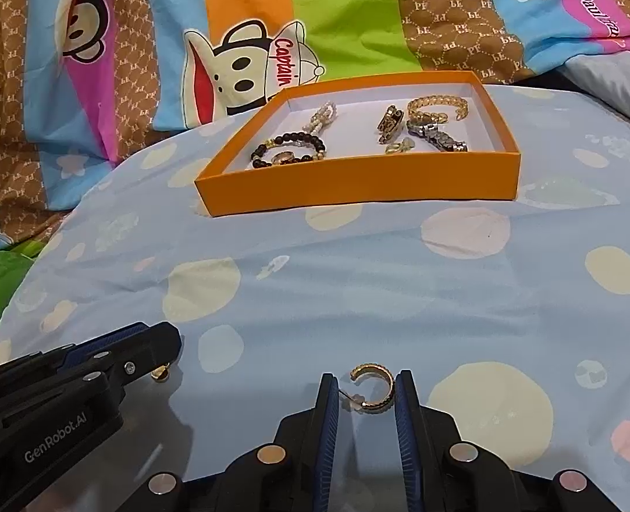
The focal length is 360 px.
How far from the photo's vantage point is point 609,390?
9.6 centimetres

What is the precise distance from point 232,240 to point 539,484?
0.210m

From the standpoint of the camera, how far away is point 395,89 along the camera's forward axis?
0.355 m

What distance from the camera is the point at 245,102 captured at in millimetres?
475

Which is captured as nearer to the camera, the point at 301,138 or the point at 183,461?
the point at 183,461

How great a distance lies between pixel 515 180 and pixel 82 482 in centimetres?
28.9

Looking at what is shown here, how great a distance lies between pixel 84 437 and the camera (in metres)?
0.083

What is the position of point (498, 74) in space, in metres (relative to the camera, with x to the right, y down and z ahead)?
(0.226, -0.245, 0.383)

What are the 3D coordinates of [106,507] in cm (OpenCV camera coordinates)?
(-10.3, 10.9, 11.6)

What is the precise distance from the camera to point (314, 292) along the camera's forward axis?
0.176 meters

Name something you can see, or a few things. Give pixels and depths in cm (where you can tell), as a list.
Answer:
- striped cartoon-monkey quilt (261, 22): 46.0 cm
- black bead bracelet (286, 147)
- watch (435, 136): 25.9 cm
- orange box (365, 185): 21.3 cm
- gold hoop earring (374, 388)

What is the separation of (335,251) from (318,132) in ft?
0.566

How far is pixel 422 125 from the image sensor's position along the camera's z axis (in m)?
0.280

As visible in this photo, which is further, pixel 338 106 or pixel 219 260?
pixel 338 106

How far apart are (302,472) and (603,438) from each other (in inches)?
4.20

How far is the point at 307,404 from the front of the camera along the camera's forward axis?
0.439 feet

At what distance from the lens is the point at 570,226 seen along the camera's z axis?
0.164 metres

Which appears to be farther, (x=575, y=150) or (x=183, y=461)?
(x=575, y=150)
